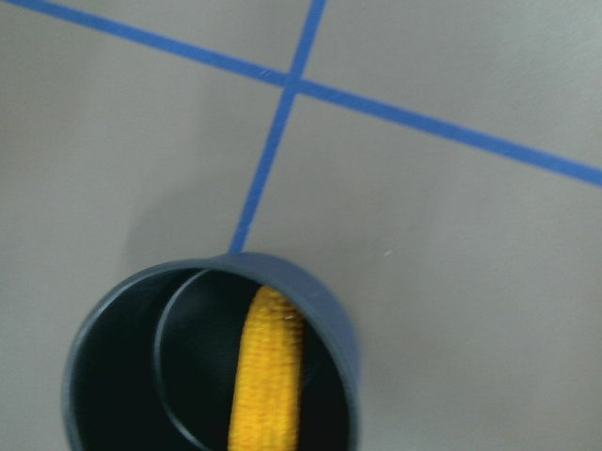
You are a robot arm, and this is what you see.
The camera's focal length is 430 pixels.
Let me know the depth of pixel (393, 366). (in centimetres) ~30 centimetres
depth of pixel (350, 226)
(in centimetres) ~30 centimetres
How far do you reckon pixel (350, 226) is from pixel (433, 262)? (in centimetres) ~6 centimetres
